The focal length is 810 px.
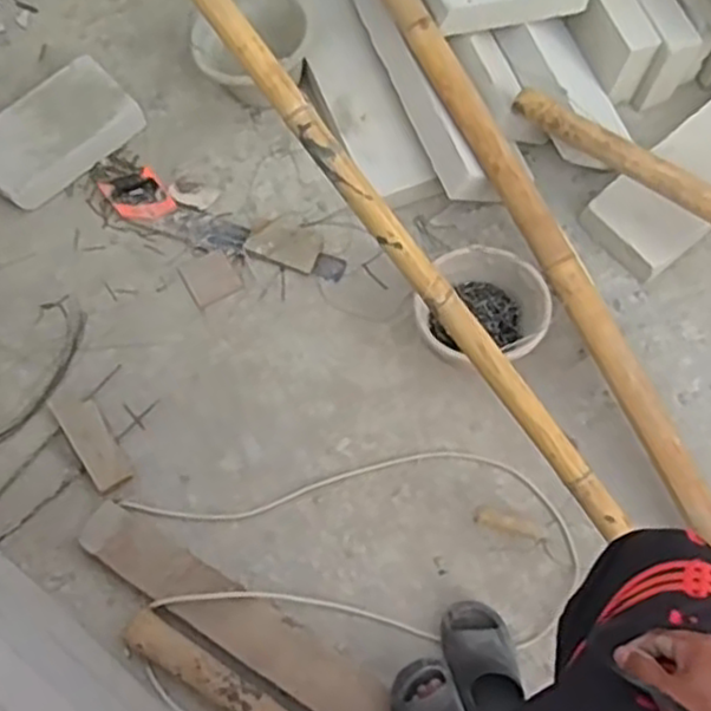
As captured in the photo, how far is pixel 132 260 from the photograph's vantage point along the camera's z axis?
5.476 ft

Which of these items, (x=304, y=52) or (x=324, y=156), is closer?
(x=324, y=156)

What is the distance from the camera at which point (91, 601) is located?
4.701ft

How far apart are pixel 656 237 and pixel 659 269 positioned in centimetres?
6.6

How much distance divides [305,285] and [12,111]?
694 millimetres

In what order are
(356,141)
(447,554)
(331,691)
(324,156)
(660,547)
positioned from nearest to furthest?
(660,547) < (324,156) < (331,691) < (447,554) < (356,141)

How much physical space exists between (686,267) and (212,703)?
1.202 m

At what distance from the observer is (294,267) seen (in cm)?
165.8

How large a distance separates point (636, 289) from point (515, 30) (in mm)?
577

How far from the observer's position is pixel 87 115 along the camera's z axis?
1.706m

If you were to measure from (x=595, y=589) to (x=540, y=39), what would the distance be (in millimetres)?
1230

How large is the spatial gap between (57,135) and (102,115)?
0.332 feet

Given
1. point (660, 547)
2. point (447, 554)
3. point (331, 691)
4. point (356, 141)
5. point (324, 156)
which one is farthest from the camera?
point (356, 141)

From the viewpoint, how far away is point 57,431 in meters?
1.522

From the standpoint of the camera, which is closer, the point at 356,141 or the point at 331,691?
the point at 331,691

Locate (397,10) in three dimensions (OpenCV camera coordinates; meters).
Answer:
(0.083, -0.682, 1.625)

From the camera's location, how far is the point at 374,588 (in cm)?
145.8

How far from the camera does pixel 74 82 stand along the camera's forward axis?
1695 mm

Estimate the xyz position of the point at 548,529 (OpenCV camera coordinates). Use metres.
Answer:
(0.352, 0.318, 1.469)

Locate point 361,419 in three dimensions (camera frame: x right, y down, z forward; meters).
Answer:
(0.013, 0.125, 1.564)

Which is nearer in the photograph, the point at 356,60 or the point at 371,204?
the point at 371,204

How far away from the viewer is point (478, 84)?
63.30 inches

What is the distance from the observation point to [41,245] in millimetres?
1654
